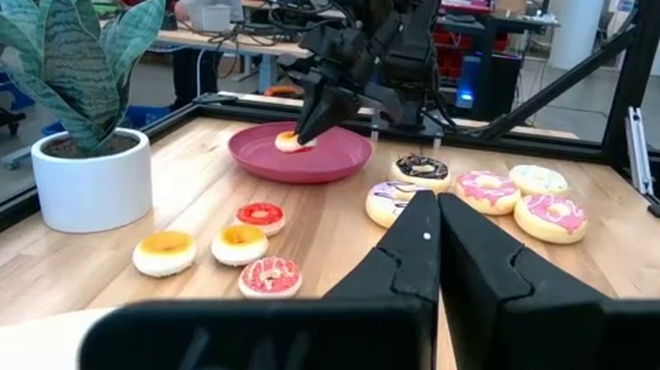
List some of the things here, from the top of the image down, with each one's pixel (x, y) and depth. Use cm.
- magenta plate: [339, 153], 64.6 cm
- white frosted donut: [431, 174], 56.2 cm
- white frosted donut: [530, 180], 58.8 cm
- white frosted donut: [488, 193], 54.0 cm
- white plant pot: [88, 195], 40.2 cm
- small red donut: [268, 217], 44.4 cm
- white frosted donut: [551, 219], 49.1 cm
- white frosted donut: [234, 245], 39.1 cm
- white frosted donut: [166, 253], 36.9 cm
- white frosted donut: [269, 277], 35.6 cm

